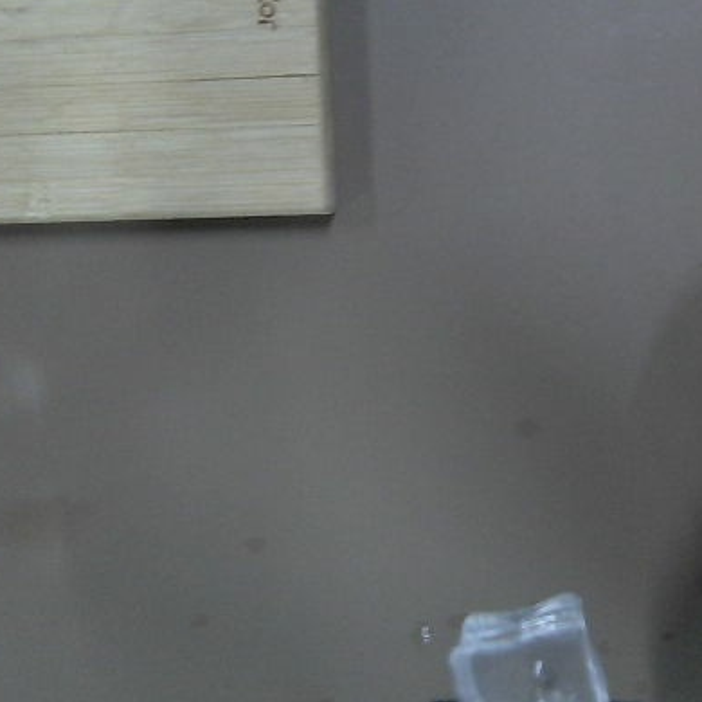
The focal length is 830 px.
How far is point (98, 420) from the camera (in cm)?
42.7
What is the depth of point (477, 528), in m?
0.41
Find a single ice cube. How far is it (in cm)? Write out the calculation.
Position in the image: (521, 681)
Edge pixels: (456, 691), (599, 659)
Size in the image = sqrt((599 - 456)**2 + (691 - 659)**2) = 147 px
True size ~ 2.6 cm
Depth = focal length * true size / size in the image = 830 * 2.6 / 147 = 14.7 cm
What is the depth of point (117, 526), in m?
0.43
